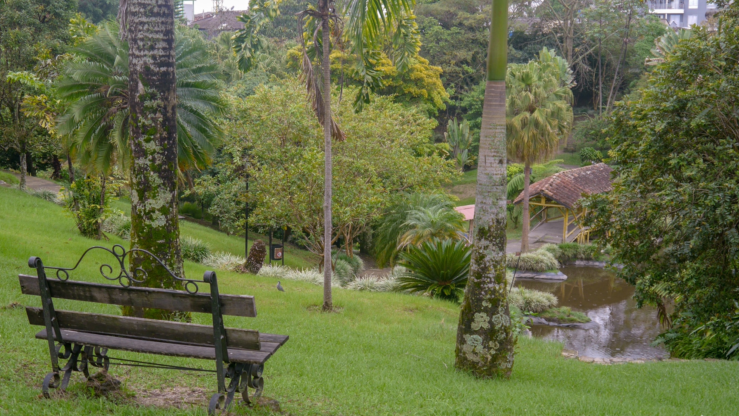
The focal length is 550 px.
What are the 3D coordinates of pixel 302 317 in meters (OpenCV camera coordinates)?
(-1.09, 1.78, 8.88)

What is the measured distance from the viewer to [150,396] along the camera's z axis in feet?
13.9

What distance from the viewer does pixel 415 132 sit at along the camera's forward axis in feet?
70.6

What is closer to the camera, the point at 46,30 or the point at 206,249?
the point at 206,249

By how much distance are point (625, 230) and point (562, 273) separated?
13322 mm

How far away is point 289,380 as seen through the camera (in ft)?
15.8

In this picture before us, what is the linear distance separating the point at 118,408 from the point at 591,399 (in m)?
4.02

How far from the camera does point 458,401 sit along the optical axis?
462 centimetres

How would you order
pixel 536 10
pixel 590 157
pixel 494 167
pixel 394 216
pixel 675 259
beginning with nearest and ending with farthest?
1. pixel 494 167
2. pixel 675 259
3. pixel 394 216
4. pixel 590 157
5. pixel 536 10

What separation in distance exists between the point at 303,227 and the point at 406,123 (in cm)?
714

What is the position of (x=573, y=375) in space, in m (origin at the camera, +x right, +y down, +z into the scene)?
(2.41, 1.98, 6.48)

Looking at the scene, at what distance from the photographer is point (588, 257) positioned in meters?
25.4

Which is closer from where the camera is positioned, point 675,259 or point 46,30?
point 675,259

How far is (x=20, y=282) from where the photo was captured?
387cm

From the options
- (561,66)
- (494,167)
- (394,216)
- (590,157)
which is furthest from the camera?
(590,157)

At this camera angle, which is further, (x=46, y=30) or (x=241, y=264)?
(x=46, y=30)

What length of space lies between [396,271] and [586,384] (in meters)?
10.3

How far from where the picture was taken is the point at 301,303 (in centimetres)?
1043

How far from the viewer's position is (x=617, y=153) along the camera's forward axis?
10.6 metres

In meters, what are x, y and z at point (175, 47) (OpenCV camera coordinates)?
(-4.54, -3.76, 12.75)

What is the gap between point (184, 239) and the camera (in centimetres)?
1746

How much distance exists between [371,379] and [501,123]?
3.00 meters

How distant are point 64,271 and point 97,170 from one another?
1016 centimetres
